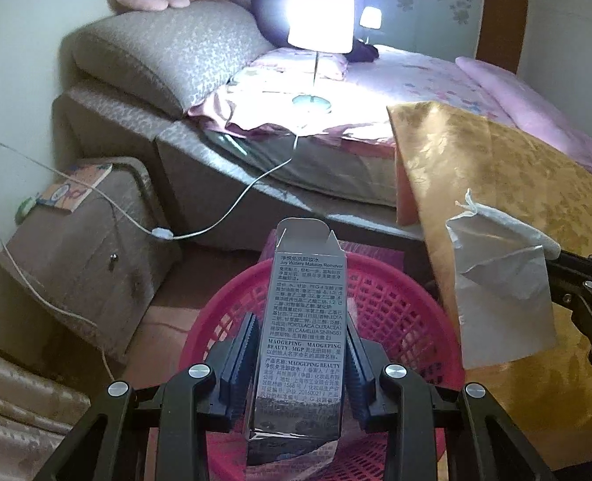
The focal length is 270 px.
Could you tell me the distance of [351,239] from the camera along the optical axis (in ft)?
2.23

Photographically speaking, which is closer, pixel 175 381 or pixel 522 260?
pixel 175 381

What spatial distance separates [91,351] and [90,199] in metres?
0.52

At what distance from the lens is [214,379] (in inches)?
2.90

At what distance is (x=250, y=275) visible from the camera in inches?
8.72

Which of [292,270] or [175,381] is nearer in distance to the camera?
[175,381]

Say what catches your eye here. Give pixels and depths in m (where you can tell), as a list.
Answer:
- bed (295, 173): 0.676 m
- tall silver carton (304, 305): 0.104 m
- nightstand (88, 243): 0.506 m
- pink mesh basket (450, 358)
- white cable (162, 234)
- lit lamp (322, 18)

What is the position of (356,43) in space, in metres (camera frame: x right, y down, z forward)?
(0.310, -1.022, 1.118)

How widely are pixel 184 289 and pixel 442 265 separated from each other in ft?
2.67

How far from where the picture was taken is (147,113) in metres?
0.63

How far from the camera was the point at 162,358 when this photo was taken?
26.98 inches

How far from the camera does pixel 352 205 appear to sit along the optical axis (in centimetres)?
68.6

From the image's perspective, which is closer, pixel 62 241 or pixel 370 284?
pixel 370 284

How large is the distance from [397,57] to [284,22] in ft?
2.67

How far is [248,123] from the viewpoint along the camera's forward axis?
657 mm

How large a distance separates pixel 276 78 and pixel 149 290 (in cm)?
82.4

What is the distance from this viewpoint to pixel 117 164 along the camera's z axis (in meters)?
0.61

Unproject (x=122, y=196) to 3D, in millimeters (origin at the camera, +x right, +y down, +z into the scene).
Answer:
(-446, -119, 594)
